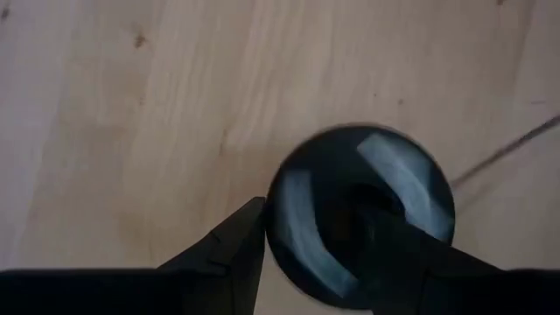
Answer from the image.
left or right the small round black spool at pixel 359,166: right
